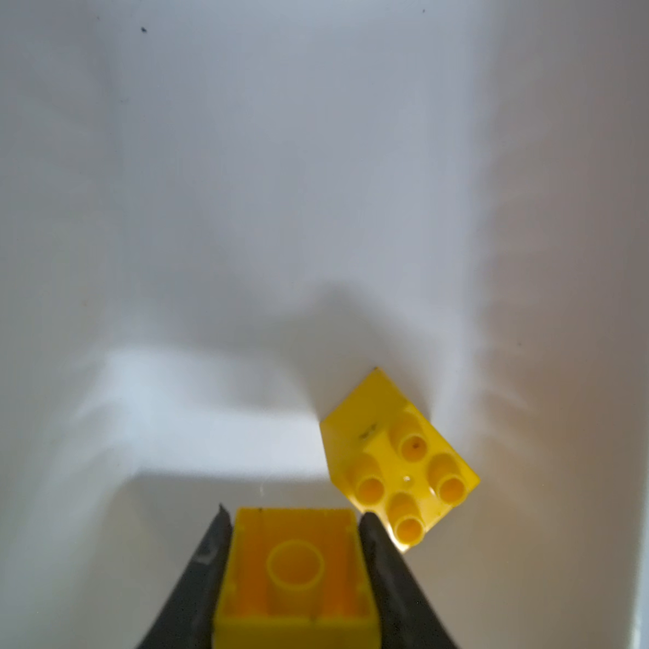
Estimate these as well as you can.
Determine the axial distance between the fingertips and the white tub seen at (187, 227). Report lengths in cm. Roughly 6.9 centimeters.
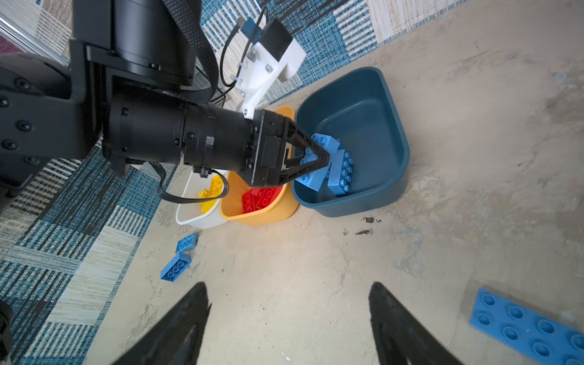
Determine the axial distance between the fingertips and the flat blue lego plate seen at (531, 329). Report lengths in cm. Roughly 3.6 centimeters.
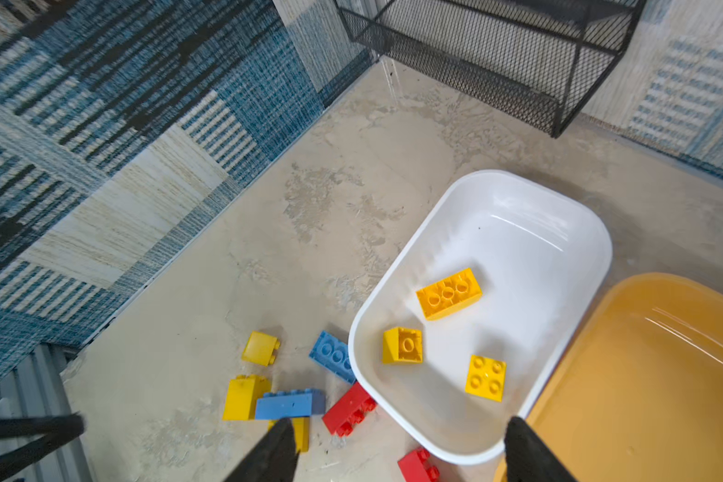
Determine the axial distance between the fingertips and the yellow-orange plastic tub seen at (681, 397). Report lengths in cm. Roughly 13.3 centimeters.
